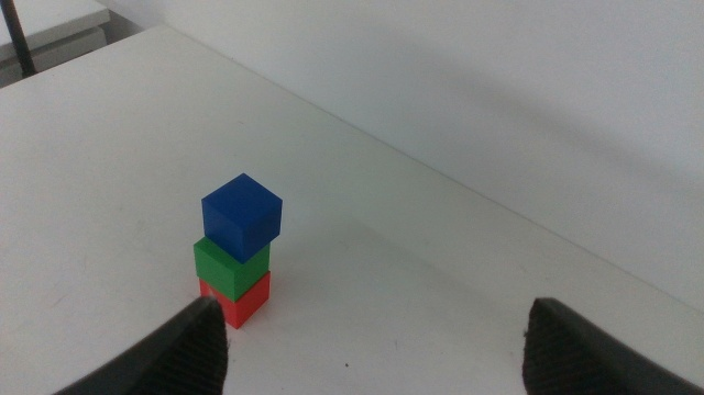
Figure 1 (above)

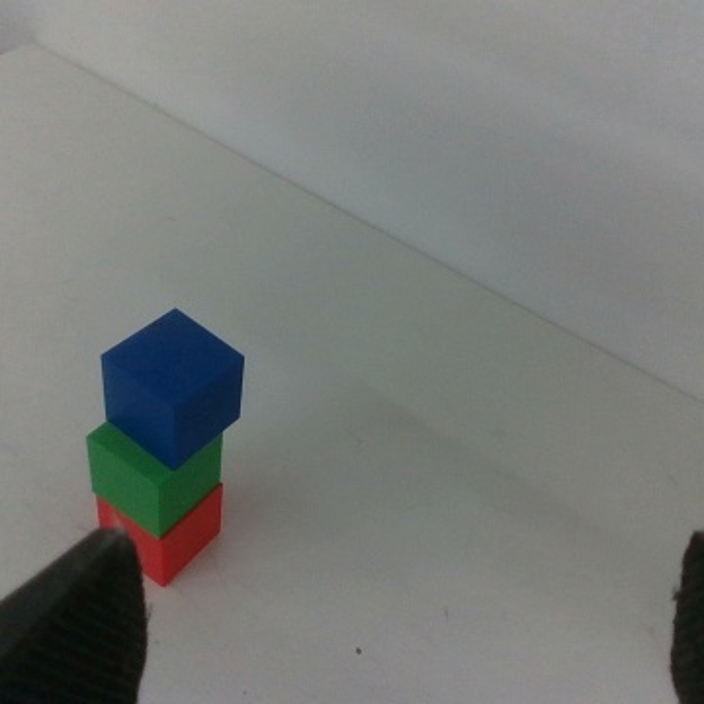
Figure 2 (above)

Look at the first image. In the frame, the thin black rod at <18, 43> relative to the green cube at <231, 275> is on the left.
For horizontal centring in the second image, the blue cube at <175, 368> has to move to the right.
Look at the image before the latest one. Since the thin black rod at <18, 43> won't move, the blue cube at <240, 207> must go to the left in the image to meet it.
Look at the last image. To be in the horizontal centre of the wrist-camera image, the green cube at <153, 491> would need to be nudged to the right.
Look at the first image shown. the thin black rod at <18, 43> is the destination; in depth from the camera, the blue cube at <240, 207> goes farther
